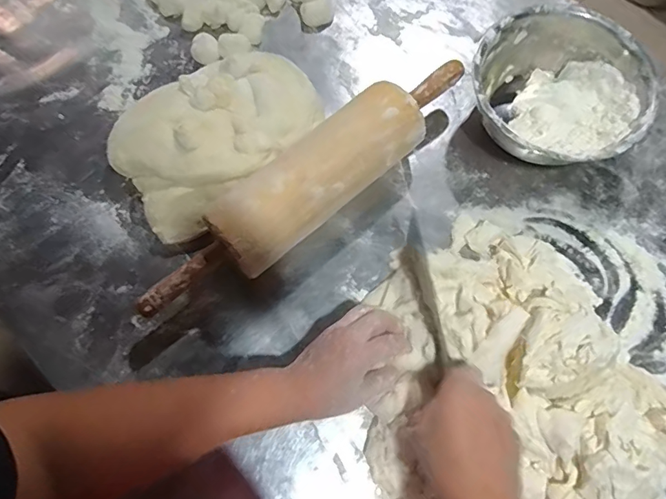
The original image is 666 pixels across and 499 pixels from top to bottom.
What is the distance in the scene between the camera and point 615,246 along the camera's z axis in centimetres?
50.6

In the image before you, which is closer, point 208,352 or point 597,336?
point 597,336

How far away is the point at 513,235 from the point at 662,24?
1.371 m

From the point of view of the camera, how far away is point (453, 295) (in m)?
0.443

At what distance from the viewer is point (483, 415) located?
328 millimetres

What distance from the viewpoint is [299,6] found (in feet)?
1.839

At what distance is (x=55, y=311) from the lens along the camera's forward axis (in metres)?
0.442

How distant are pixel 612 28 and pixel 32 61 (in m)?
0.634

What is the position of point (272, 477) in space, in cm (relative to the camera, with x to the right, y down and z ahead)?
(-5.4, 20.3, 42.3)

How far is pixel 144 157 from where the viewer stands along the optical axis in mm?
459

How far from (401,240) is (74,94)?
15.72 inches

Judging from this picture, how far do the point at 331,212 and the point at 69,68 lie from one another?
13.73 inches

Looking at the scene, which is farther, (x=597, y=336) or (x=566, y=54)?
(x=566, y=54)

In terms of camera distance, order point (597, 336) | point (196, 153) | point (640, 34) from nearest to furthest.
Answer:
point (597, 336) → point (196, 153) → point (640, 34)

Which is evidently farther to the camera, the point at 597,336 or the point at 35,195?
the point at 35,195

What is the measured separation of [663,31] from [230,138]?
1.554m

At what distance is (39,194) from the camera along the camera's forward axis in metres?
0.475

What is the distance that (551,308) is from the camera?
428 mm

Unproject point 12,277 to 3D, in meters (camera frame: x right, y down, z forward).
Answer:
(-0.308, 0.026, 0.442)

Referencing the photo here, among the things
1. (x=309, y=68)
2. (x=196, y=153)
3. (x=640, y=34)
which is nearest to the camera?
(x=196, y=153)

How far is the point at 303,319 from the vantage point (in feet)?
1.556

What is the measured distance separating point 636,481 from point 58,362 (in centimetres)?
50.3

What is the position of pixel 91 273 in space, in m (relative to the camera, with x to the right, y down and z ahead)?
(-0.241, 0.023, 0.459)
